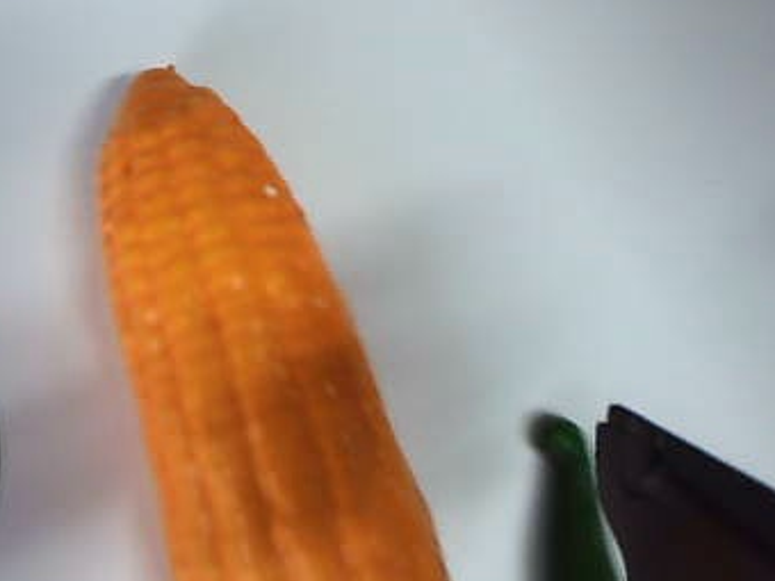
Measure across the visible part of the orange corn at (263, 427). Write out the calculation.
True size ≈ 4.3 cm
Opposite edges: (152, 455), (379, 398)
Size in pixels = √((379 − 152)² + (455 − 398)²) = 234 px
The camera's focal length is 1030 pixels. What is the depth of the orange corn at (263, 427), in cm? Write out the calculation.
Depth = focal length × true size / size in pixels = 1030 × 4.3 / 234 = 18.9 cm
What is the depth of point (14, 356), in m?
0.217
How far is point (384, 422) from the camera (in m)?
0.191
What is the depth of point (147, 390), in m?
0.192
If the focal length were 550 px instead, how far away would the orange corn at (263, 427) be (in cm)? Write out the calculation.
Depth = focal length × true size / size in pixels = 550 × 4.3 / 234 = 10.1 cm
